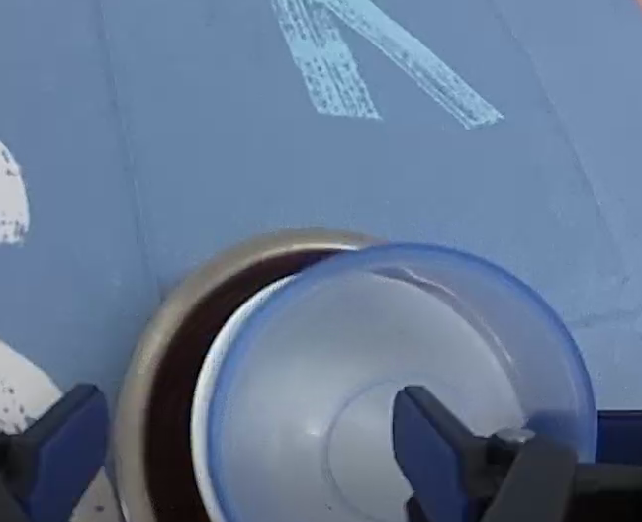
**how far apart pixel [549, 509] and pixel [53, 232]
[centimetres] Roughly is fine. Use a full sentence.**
The direct distance between pixel [549, 509] and pixel [53, 232] works out to 21 cm.

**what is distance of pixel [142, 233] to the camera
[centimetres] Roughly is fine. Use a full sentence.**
In camera coordinates, pixel [142, 233] has a depth of 26 cm.

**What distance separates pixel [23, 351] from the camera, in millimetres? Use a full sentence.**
From the viewpoint of this photo, pixel [23, 351] is 222 mm away.

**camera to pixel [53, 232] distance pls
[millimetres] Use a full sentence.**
Pixel [53, 232] appears at a camera distance of 246 mm.

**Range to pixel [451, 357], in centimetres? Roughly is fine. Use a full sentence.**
In camera coordinates, pixel [451, 357] has a depth of 20 cm.

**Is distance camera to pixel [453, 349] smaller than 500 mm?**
yep

